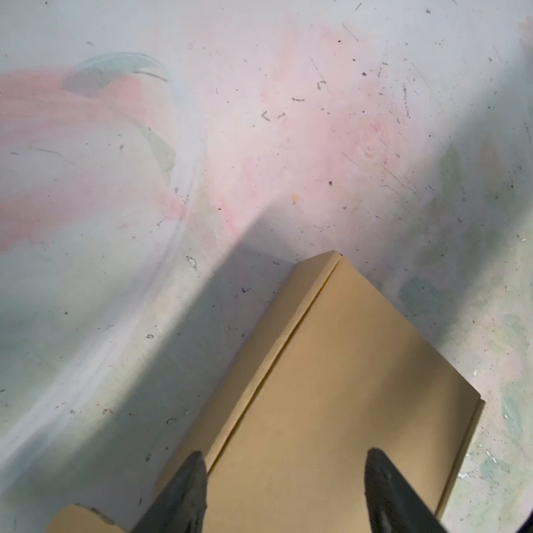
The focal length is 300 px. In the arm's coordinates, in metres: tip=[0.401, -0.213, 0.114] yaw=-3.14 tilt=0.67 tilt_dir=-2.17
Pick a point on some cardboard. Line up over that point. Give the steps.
Cardboard: pixel (338, 383)
Where the gripper would land: (243, 408)
Gap right in the picture ≈ 0.051 m
Gap up in the picture ≈ 0.006 m
Picture right, in the arm's axes = (cos(yaw), sin(yaw)) = (cos(-3.14), sin(-3.14)) = (-1.000, -0.002)
Picture up, in the arm's axes = (-sin(yaw), cos(yaw)) = (0.002, -1.000)
Move = gap right × picture right + gap up × picture up = 0.051 × (-1.000, -0.002) + 0.006 × (0.002, -1.000) = (-0.051, -0.006) m
New position = tip + move = (0.401, -0.213) + (-0.051, -0.006) = (0.350, -0.219) m
Distance to move = √((-0.051)² + (-0.006)²) = 0.051 m
Lined up to begin with (within 0.02 m)? 0.051 ≥ 0.02, so no
